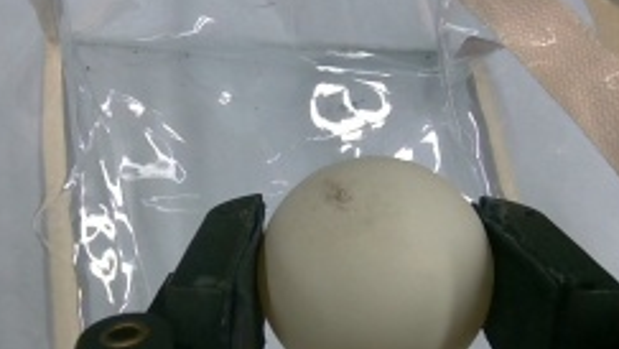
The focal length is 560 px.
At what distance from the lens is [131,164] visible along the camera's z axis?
28.2cm

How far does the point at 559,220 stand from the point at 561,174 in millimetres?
30

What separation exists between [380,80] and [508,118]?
0.275ft

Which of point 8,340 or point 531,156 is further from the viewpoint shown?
point 531,156

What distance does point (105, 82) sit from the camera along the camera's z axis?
0.960 feet

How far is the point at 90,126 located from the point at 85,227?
0.05m

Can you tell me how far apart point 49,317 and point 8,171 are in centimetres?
7.3

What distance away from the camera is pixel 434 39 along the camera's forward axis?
34.8 centimetres

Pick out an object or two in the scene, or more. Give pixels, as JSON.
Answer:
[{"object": "cream-white ball", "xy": [373, 271]}]

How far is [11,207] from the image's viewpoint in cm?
26.3

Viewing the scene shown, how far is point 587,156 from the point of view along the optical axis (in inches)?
13.57

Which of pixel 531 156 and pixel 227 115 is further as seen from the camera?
pixel 531 156

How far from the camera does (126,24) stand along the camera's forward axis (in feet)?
1.00

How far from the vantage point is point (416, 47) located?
34.3 centimetres

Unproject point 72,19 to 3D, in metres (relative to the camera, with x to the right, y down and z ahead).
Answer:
(-0.124, -0.081, 0.300)

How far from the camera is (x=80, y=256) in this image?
10.22 inches

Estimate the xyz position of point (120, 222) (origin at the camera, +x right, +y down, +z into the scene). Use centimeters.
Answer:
(-9.1, 2.4, 27.1)

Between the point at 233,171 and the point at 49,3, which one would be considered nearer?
the point at 49,3
